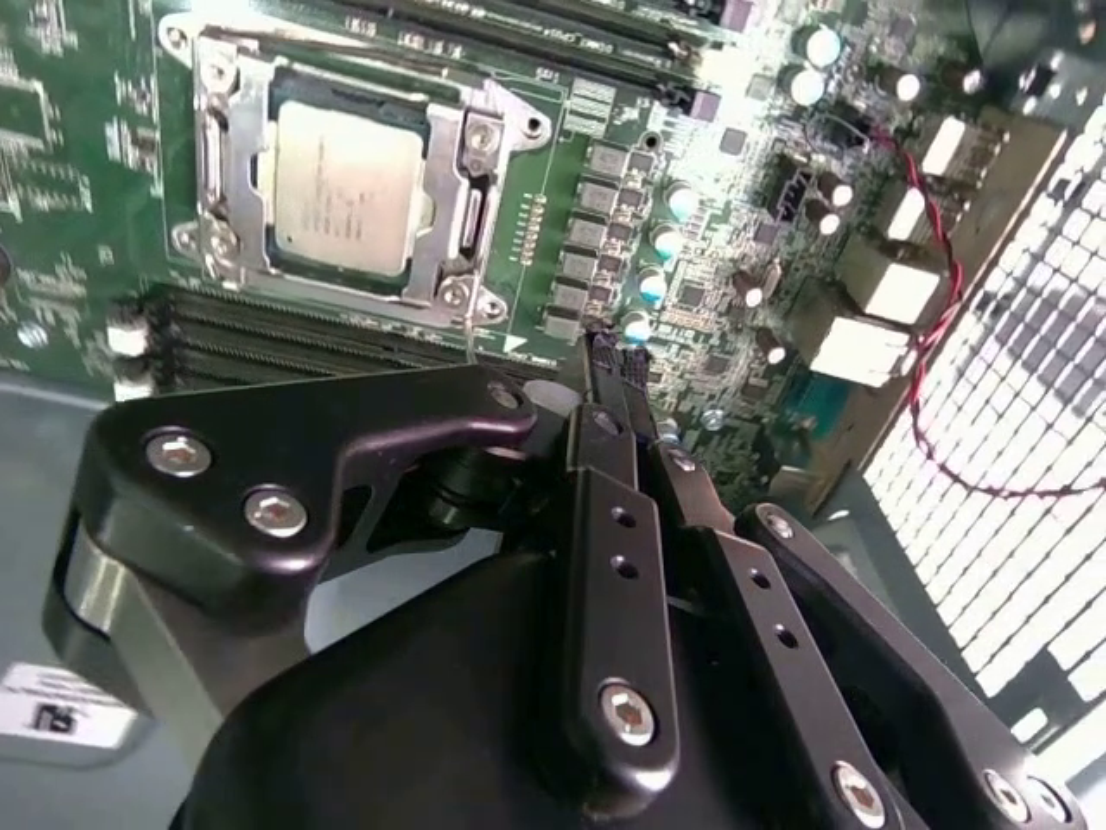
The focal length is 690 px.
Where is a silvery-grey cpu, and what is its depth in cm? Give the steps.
Pixel: (348, 182)
Edge pixels: (274, 175), (421, 206)
Size in the image = √((421 - 274)² + (206 - 175)²) = 150 px
Physical size ≈ 4.1 cm
Distance = focal length × physical size / size in the image = 690 × 4.1 / 150 = 18.9 cm
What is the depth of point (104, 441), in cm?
6.9
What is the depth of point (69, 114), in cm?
18.6
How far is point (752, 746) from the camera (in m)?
0.075
